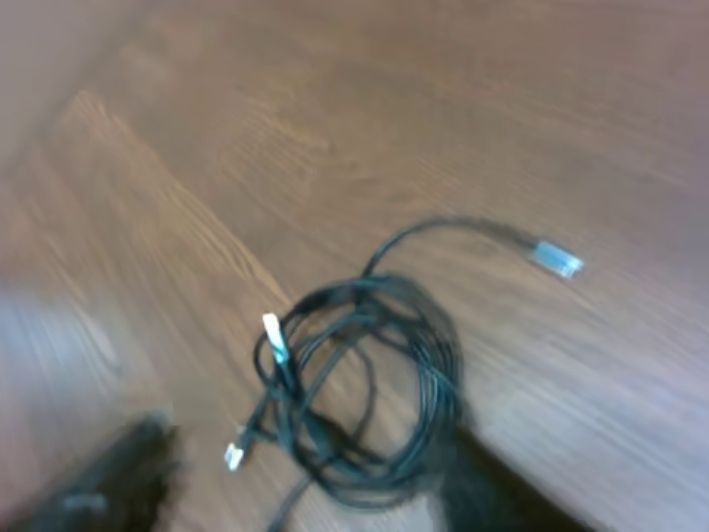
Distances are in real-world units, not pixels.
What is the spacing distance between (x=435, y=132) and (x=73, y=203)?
0.452m

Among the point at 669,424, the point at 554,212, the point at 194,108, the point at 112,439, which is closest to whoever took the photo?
the point at 669,424

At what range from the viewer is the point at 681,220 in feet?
1.008

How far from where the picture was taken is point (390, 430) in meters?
0.319

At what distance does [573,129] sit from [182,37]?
1.687 feet

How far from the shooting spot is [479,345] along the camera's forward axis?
1.053 ft

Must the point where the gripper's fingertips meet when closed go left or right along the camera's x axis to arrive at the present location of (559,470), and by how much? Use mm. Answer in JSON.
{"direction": "right", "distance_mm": 122}

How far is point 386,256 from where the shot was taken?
0.373 m

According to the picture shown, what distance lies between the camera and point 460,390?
0.313 meters

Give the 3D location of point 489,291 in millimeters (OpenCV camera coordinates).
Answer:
(90, 17, 333)

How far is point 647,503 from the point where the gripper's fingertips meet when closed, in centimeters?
24.4

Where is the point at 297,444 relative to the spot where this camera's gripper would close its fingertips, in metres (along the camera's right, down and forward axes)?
(-0.031, 0.089, 0.237)

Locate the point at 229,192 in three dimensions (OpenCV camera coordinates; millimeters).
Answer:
(-124, -73, 467)

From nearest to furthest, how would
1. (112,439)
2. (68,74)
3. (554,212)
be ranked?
(554,212) < (112,439) < (68,74)

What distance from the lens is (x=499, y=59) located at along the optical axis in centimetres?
40.7

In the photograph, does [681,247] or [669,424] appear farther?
[681,247]

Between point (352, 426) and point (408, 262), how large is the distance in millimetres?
124

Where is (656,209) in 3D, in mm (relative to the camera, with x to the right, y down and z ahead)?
(187, -36, 315)

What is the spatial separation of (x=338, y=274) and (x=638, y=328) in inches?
7.90

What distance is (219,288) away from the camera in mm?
422

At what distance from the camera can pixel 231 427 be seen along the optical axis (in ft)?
1.192

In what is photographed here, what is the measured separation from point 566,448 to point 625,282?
10.5cm

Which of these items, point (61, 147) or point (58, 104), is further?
point (58, 104)

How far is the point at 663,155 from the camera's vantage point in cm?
32.7

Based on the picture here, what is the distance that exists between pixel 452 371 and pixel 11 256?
0.576 metres

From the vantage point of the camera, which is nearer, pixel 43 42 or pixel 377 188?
pixel 377 188

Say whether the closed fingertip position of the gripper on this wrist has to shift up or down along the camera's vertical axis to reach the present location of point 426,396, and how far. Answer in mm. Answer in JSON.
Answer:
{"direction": "down", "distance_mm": 51}
